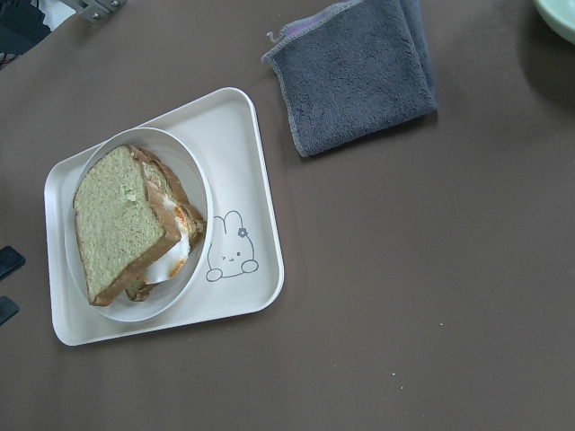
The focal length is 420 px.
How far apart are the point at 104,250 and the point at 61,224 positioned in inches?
5.88

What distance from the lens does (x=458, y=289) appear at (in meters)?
0.313

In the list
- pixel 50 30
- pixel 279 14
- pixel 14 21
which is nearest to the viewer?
pixel 279 14

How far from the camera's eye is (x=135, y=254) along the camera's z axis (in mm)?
387

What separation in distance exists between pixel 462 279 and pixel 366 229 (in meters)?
0.084

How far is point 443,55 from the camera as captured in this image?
0.339m

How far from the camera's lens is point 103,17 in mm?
528

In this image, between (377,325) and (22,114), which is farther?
(22,114)

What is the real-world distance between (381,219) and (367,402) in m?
0.148

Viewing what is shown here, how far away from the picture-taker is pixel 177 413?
0.411 meters

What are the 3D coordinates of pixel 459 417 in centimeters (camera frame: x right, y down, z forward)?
(12.5, 14.8, 30.3)

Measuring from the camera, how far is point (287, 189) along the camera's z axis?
387mm

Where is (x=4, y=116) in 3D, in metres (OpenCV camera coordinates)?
(-0.412, -0.143, 0.602)

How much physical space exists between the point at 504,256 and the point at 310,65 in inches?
9.05

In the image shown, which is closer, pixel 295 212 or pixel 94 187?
pixel 295 212

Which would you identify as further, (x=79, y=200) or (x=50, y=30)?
(x=50, y=30)

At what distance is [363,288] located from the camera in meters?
0.345

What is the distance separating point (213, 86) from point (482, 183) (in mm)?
281

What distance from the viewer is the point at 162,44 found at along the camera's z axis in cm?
47.9

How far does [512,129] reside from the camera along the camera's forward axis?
1.017ft

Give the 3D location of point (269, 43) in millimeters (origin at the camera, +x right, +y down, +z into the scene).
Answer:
(-19, -170, 414)

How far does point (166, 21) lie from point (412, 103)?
0.314 m

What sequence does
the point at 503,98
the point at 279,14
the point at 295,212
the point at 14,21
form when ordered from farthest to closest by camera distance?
1. the point at 14,21
2. the point at 279,14
3. the point at 295,212
4. the point at 503,98
